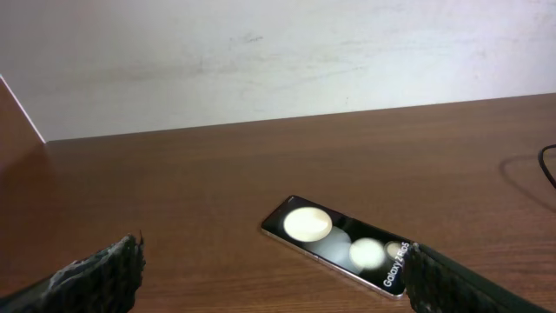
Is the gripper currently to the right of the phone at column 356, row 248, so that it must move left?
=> nope
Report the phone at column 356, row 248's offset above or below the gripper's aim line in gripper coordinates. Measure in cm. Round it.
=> Go 15 centimeters down.
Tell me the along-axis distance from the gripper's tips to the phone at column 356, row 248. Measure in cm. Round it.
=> I'd say 16 centimeters.
